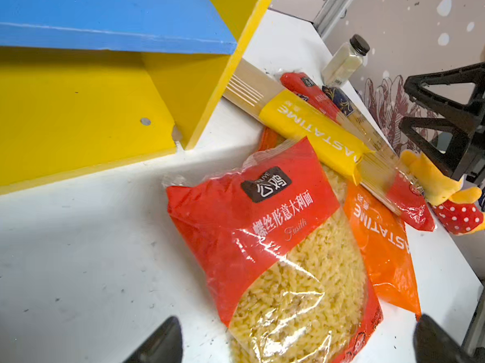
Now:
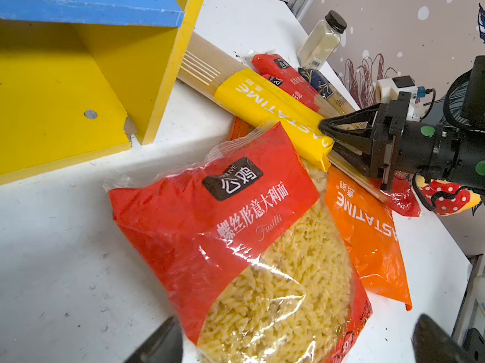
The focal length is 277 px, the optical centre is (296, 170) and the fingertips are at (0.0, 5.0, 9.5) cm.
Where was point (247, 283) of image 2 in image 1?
[274, 277]
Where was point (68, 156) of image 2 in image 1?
[127, 156]
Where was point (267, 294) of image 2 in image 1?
[291, 288]
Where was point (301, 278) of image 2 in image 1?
[320, 278]
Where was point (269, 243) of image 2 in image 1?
[294, 244]
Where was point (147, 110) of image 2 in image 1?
[194, 121]
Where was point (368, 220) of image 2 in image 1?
[382, 232]
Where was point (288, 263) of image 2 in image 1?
[310, 263]
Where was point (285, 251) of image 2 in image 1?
[308, 252]
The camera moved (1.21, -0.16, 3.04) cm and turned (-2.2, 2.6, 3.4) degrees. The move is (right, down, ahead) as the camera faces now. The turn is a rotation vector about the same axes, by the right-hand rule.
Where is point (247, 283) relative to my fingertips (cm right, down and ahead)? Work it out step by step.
In image 1: (274, 277)
Lens distortion: small
With the camera's turn undone = (274, 277) rotated by (2.2, -2.6, -3.4) degrees = (268, 267)
Parallax in x = 268 - 247 = 21 px
Pixels from centre = 268 - 296 = -28 px
Depth = (focal length * move right - pixels from centre * move ahead) / parallax = (277 * 1.21 - (-28) * 3.04) / 21 = (335.17 - (-85.12)) / 21 = 420.29 / 21 = 20.0 cm
Right of the camera ~ -3.6 cm
Down from the camera ~ 7.7 cm
Offset = (right, down, depth) - fingertips = (-3.6, 7.7, 20.0) - (0.0, 5.0, 9.5) = (-3.6, 2.7, 10.5) cm
Would closing now pinch that exact spot? no
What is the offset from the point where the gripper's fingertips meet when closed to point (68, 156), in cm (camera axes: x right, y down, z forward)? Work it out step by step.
In image 1: (127, 156)
Lens distortion: small
With the camera's turn undone = (127, 156) rotated by (2.2, -2.6, -3.4) degrees = (108, 156)
Parallax in x = 108 - 68 = 40 px
Pixels from centre = 108 - 296 = -188 px
Depth = (focal length * move right - pixels from centre * move ahead) / parallax = (277 * 1.21 - (-188) * 3.04) / 40 = (335.17 - (-571.52)) / 40 = 906.69 / 40 = 22.7 cm
Right of the camera ~ -18.8 cm
Down from the camera ~ -1.0 cm
Offset = (right, down, depth) - fingertips = (-18.8, -1.0, 22.7) - (0.0, 5.0, 9.5) = (-18.8, -6.0, 13.2) cm
Would closing now pinch that exact spot? no
